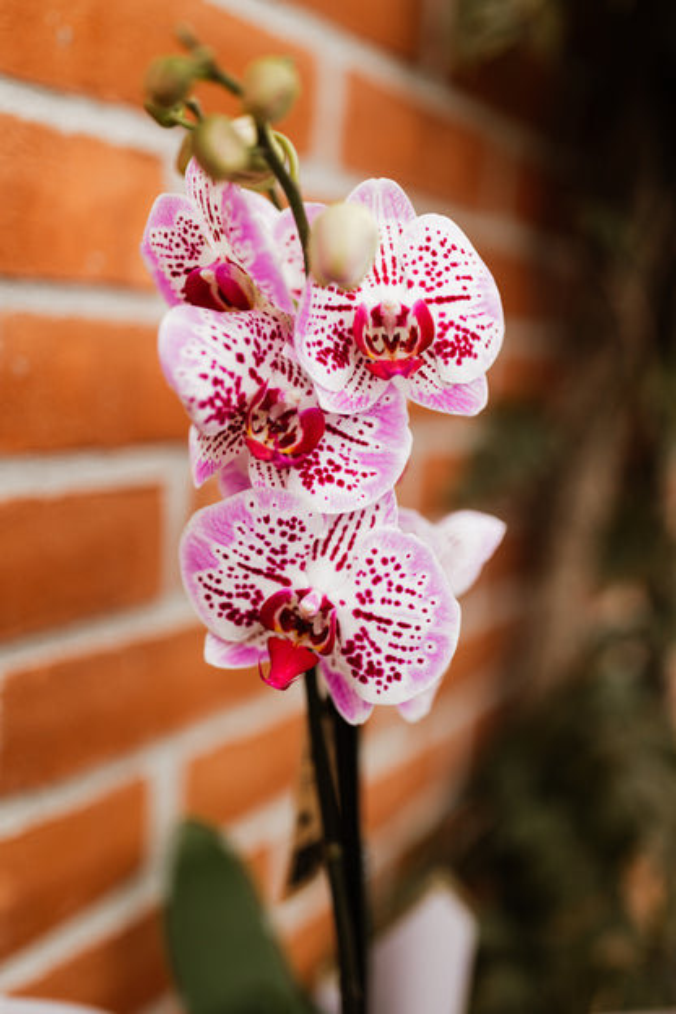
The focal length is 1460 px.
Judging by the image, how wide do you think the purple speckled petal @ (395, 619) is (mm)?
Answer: 38 millimetres
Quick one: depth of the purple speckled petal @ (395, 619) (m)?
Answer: 0.467 metres
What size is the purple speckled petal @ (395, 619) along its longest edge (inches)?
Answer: 2.2 inches
